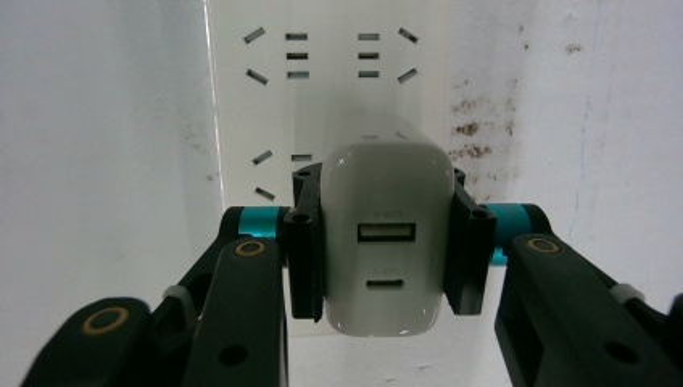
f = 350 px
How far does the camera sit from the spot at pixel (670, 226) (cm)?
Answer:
18.6
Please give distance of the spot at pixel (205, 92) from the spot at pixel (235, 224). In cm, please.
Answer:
8.5
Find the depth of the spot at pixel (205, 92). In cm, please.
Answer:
14.8
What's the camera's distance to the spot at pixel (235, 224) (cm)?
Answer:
8.7
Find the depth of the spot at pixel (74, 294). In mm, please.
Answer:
162
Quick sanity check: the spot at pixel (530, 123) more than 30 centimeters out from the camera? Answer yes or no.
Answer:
no
